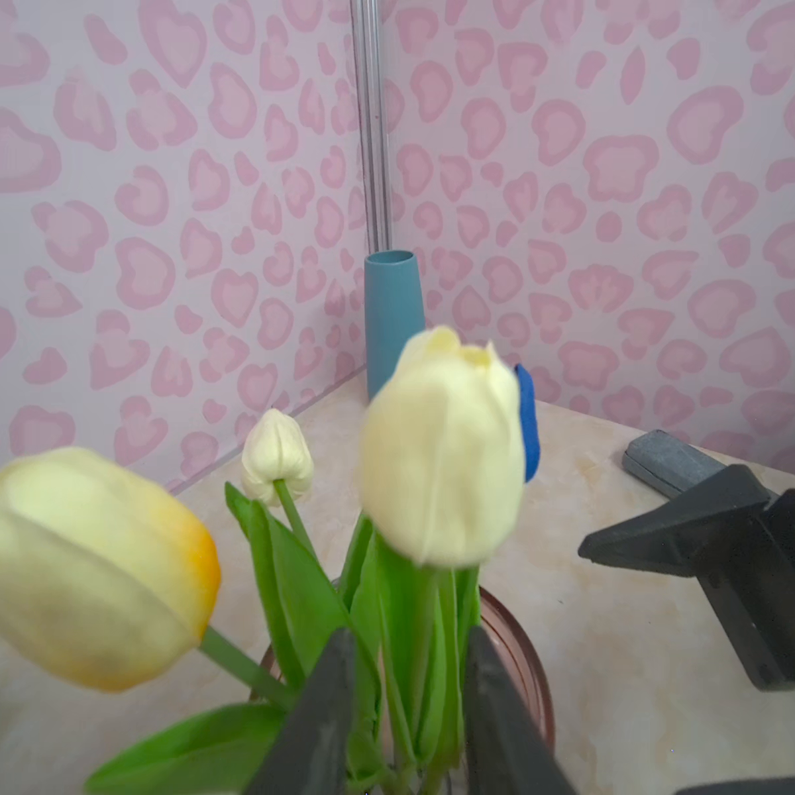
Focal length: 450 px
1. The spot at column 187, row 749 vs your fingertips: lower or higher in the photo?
lower
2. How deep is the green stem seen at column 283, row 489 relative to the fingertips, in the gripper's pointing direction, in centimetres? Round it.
about 10 centimetres
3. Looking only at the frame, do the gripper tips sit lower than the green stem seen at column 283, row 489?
yes
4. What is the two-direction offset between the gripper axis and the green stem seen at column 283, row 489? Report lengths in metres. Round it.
left by 0.05 metres, down by 0.04 metres
